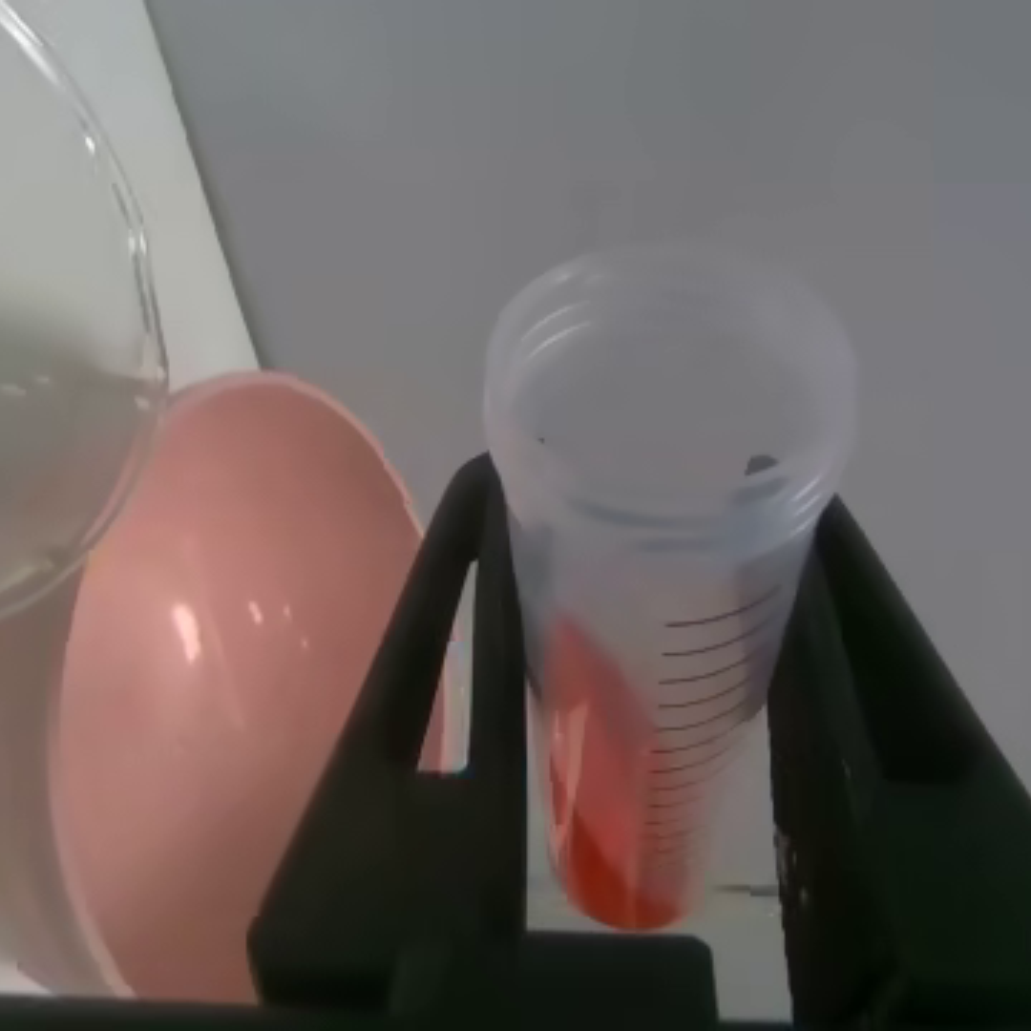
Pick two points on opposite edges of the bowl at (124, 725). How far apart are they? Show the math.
True size ≈ 12.5 cm
Opposite edges: (31, 975), (249, 375)
Size in the image = √((249 - 31)² + (975 - 375)²) = 638 px
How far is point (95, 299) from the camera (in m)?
0.265
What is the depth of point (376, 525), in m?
0.263
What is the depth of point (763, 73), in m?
0.256
